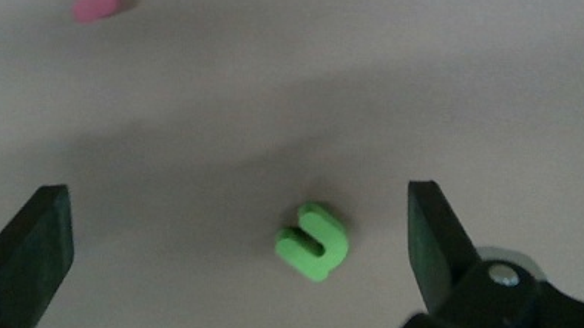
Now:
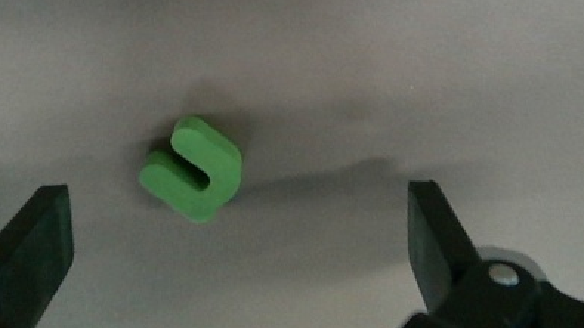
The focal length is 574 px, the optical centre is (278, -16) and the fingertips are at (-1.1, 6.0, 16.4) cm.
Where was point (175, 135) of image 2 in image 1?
[302, 217]
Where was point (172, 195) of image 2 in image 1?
[298, 261]
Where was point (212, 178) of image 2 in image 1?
[327, 248]
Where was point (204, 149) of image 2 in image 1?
[322, 227]
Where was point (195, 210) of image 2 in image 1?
[315, 271]
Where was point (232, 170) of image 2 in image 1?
[341, 242]
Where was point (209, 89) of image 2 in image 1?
[323, 183]
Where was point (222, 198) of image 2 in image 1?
[334, 262]
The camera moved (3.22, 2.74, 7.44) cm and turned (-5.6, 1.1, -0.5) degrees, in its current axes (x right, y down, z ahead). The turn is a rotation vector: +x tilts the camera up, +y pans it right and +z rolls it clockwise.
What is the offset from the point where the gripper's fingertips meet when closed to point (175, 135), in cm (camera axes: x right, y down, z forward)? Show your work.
Match in image 1: (302, 217)
Lens distortion: small
Without the rotation = (302, 217) rotated by (5.6, -1.1, 0.5) degrees = (289, 154)
Disparity in x = 289 - 175 = 114 px
Pixels from centre = 289 - 278 = 11 px
Depth = (focal length * move right - pixels from centre * move ahead) / disparity = (574 * 3.22 - 11 * 7.44) / 114 = (1848.28 - 81.84) / 114 = 1766.44 / 114 = 15.5 cm
Right of the camera = (x - centre x) * depth / focal length = (175 - 278) * 15.5 / 574 = -2.8 cm
Down from the camera = (y - centre y) * depth / focal length = (135 - (-16)) * 15.5 / 574 = 4.1 cm
Offset = (right, down, depth) - fingertips = (-2.8, 4.1, 15.5) - (-1.1, 6.0, 16.4) = (-1.7, -1.9, -0.9) cm
Would the fingertips close on that exact spot? no
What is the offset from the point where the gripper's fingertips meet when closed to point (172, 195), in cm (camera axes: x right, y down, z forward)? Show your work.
Match in image 1: (298, 261)
Lens distortion: small
Without the rotation = (298, 261) rotated by (5.6, -1.1, 0.5) degrees = (284, 195)
Disparity in x = 284 - 172 = 112 px
Pixels from centre = 284 - 278 = 6 px
Depth = (focal length * move right - pixels from centre * move ahead) / disparity = (574 * 3.22 - 6 * 7.44) / 112 = (1848.28 - 44.64) / 112 = 1803.64 / 112 = 16.1 cm
Right of the camera = (x - centre x) * depth / focal length = (172 - 278) * 16.1 / 574 = -3.0 cm
Down from the camera = (y - centre y) * depth / focal length = (195 - (-16)) * 16.1 / 574 = 5.9 cm
Offset = (right, down, depth) - fingertips = (-3.0, 5.9, 16.1) - (-1.1, 6.0, 16.4) = (-1.9, -0.1, -0.3) cm
Would the fingertips close on that exact spot? yes
